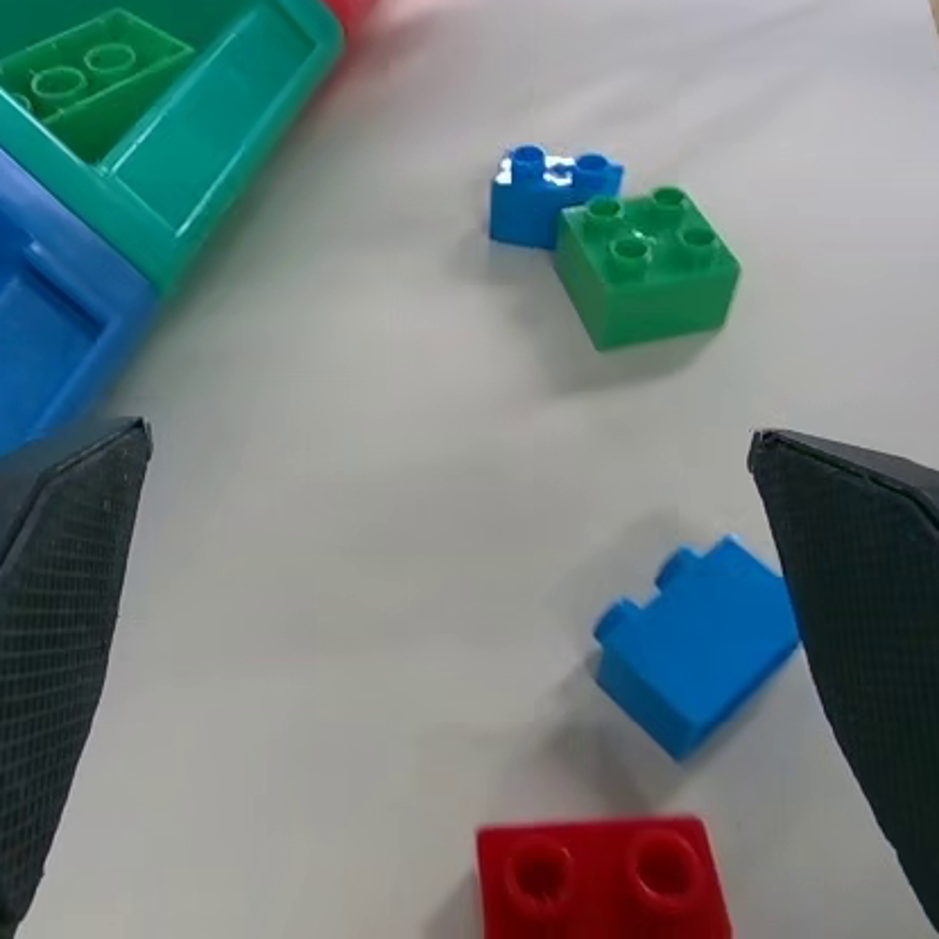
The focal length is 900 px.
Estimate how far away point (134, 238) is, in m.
0.18
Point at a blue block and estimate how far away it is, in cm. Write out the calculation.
Location: (684, 657)
Endpoints: (623, 709), (766, 567)
Span in pixels = sqrt((766 - 623)^2 + (709 - 567)^2) = 202 px
Physical span: about 3.4 cm
Distance = focal length * physical span / span in pixels = 900 * 3.4 / 202 = 15.1 cm
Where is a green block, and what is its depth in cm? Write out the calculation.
Location: (648, 272)
Endpoints: (563, 281), (727, 250)
Span in pixels = sqrt((727 - 563)^2 + (281 - 250)^2) = 167 px
Physical span: about 3.9 cm
Distance = focal length * physical span / span in pixels = 900 * 3.9 / 167 = 21.0 cm
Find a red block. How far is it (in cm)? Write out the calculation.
Location: (627, 876)
Endpoints: (480, 877), (716, 877)
Span in pixels = 716 - 480 = 236 px
Physical span: about 3.0 cm
Distance = focal length * physical span / span in pixels = 900 * 3.0 / 236 = 11.4 cm
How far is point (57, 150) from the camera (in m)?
0.18
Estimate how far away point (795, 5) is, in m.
0.31
